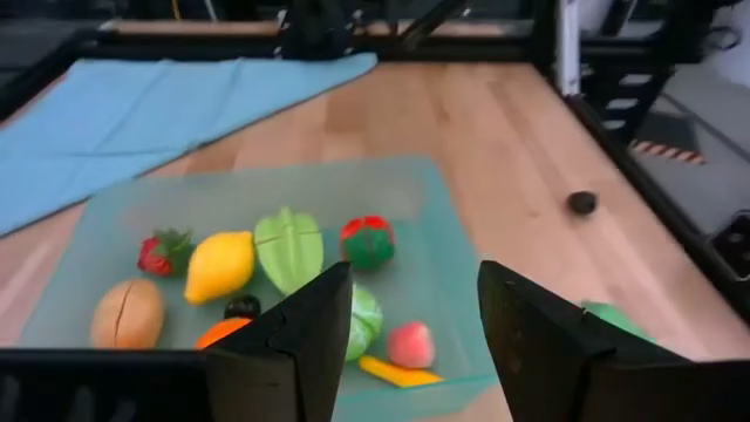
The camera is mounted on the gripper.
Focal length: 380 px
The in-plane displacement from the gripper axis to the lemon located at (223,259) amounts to 12.0 cm left and 6.5 cm down.
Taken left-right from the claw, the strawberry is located 16.8 cm left.
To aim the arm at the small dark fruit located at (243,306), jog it 10.2 cm left and 9.0 cm down.
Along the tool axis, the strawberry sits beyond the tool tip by 16.0 cm.
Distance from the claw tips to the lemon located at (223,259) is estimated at 19.9 cm.
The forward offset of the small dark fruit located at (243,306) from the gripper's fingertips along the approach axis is 12.3 cm.
